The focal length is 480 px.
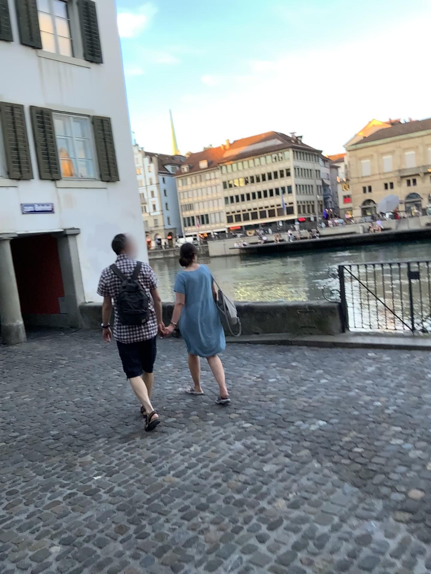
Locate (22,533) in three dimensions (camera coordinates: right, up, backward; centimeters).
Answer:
(-106, -140, -265)

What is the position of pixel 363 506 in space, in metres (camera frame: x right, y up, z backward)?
(0.80, -1.22, -2.58)

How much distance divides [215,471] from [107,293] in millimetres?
1748

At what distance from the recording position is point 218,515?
2.64 meters

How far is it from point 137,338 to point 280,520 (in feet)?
6.78

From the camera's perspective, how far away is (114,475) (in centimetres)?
328

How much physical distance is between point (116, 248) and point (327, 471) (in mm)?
2438

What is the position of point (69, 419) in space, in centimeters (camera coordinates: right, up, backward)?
(-136, -130, -449)

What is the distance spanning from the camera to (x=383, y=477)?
2.88 metres

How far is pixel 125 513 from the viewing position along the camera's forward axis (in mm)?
2768

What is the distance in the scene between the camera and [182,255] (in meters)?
4.72

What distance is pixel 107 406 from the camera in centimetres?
480

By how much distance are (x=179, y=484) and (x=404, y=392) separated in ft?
7.93

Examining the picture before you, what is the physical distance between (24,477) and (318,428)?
2.19m

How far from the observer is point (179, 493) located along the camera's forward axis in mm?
2938

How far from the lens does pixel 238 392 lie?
4.89 m

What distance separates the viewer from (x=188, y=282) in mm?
4664
